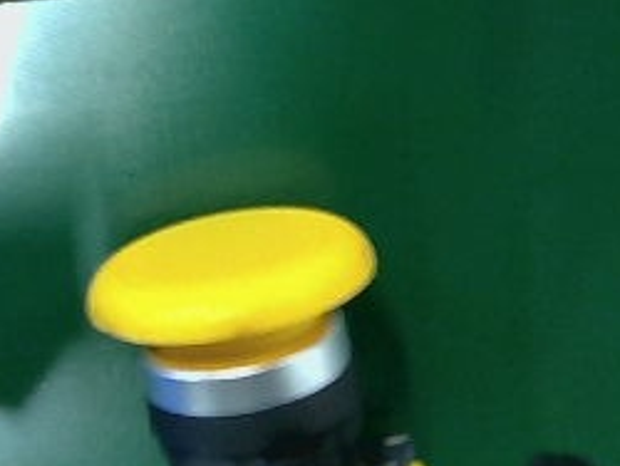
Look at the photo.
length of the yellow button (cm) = 4
